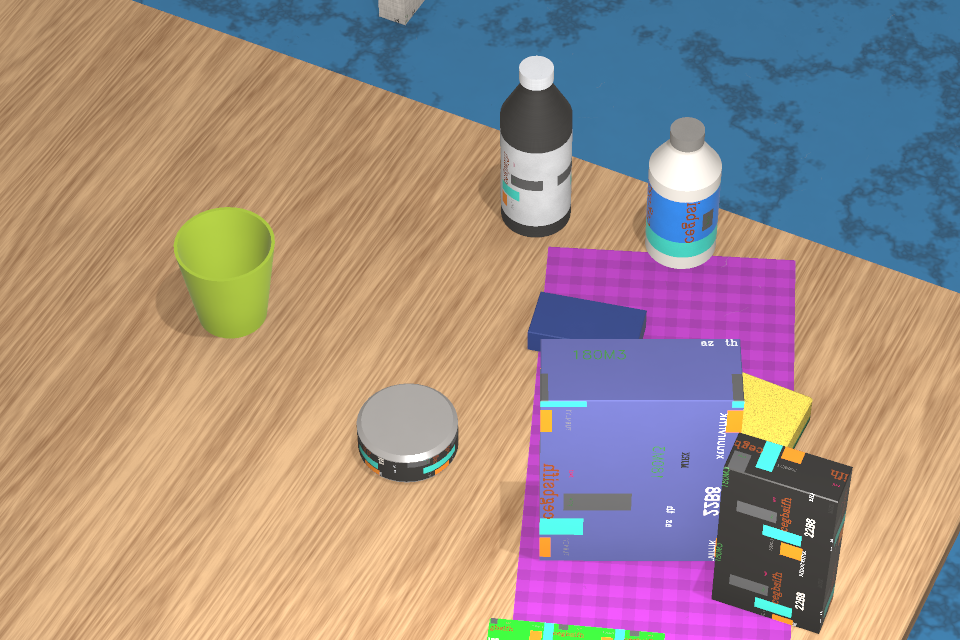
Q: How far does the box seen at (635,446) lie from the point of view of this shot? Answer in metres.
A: 2.05
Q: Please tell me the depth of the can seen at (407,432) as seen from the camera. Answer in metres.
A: 2.22
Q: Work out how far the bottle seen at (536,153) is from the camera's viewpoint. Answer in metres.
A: 2.33
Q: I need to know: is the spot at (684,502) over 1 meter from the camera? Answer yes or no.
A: yes
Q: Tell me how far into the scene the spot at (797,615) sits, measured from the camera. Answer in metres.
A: 2.11
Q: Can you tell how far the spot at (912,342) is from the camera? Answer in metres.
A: 2.32
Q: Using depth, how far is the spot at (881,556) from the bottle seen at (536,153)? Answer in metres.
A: 0.46
